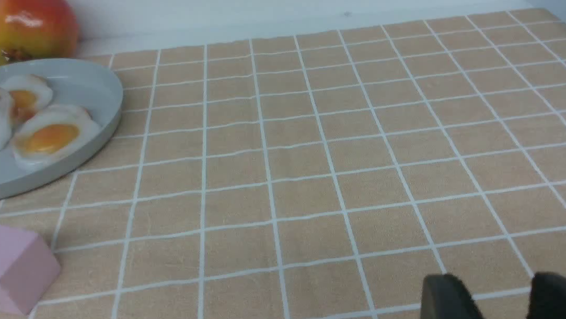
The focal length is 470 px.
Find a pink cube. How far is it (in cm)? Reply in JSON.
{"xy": [9, 264], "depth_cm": 25.4}
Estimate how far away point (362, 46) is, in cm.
48.6
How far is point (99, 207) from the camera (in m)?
0.331
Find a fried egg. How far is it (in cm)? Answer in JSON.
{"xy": [62, 128], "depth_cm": 38.9}
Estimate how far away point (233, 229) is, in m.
0.310
